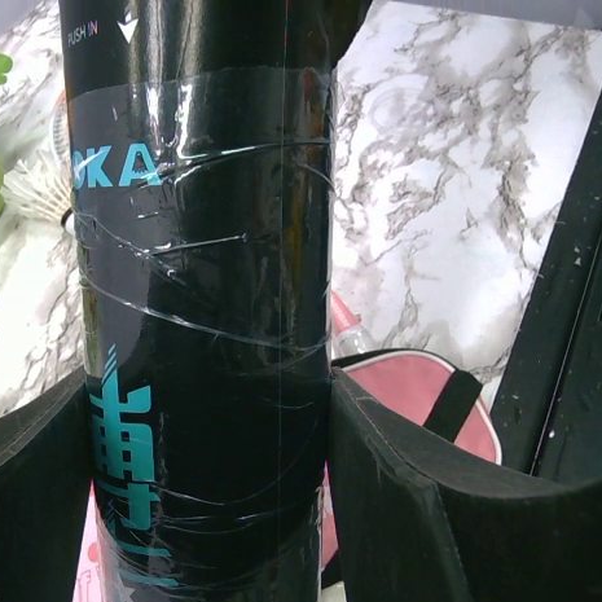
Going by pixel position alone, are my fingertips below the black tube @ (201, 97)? yes
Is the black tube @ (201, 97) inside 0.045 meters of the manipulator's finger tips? no
